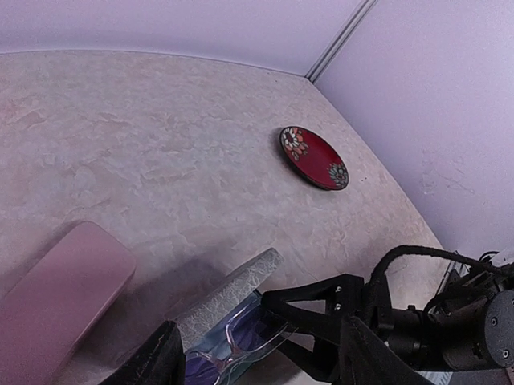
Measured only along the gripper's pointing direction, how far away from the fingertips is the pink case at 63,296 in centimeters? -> 6.0
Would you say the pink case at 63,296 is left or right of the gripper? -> left
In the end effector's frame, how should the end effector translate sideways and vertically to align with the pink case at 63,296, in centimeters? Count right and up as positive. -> [-15.2, -6.2]
